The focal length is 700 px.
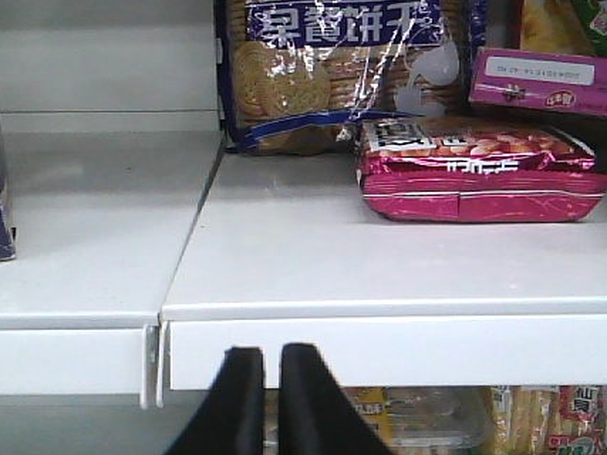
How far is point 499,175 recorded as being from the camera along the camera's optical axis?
36.7 centimetres

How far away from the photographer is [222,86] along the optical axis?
54.5cm

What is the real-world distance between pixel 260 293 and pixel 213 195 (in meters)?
0.154

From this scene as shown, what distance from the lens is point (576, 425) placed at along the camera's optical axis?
63.0cm

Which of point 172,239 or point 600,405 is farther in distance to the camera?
point 600,405

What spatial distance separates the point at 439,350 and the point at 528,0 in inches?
13.46

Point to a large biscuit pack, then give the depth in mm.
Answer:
(339, 31), 505 mm

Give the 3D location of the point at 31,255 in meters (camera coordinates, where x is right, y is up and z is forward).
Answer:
(-0.145, -0.015, 0.370)

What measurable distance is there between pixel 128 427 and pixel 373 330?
488 millimetres

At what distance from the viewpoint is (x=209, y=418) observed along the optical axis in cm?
9.0

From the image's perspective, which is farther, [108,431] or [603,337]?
[108,431]

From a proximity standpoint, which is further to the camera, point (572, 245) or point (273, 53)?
point (273, 53)

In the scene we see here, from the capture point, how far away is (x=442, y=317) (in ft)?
0.961

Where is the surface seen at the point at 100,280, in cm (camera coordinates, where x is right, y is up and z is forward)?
(-10.0, -2.6, 34.0)

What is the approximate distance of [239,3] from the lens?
51.5 cm

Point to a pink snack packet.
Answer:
[482,175]

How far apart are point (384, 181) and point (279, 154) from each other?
0.179m

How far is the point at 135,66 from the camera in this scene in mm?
607

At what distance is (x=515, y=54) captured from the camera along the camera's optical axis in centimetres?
42.7
